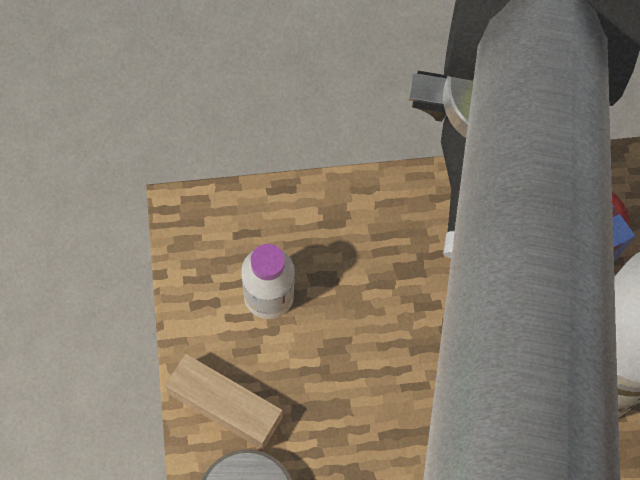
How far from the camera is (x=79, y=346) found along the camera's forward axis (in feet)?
6.186

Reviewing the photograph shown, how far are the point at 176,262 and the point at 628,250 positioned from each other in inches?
17.54

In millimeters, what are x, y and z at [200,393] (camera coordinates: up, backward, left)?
(-138, -968, 107)

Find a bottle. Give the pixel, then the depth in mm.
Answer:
(268, 281), 957 mm

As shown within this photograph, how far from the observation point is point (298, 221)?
1069mm

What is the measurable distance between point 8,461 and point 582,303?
5.047 ft

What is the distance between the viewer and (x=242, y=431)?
956mm

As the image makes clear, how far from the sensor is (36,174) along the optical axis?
2.003 metres

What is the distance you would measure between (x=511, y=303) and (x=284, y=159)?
5.261 feet

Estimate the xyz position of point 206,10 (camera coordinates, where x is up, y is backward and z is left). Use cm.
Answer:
(45.6, -214.6, 22.6)

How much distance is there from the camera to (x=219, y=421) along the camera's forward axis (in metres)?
0.976

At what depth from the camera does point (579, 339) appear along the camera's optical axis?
43.3cm

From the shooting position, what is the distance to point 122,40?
6.939ft

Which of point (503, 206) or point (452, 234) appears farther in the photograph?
point (452, 234)

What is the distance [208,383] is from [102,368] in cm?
94.7

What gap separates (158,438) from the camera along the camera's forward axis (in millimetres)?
1831

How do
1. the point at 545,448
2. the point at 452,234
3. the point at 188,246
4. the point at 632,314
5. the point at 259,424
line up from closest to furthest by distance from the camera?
the point at 545,448 < the point at 632,314 < the point at 452,234 < the point at 259,424 < the point at 188,246

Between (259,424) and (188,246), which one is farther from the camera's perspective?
(188,246)
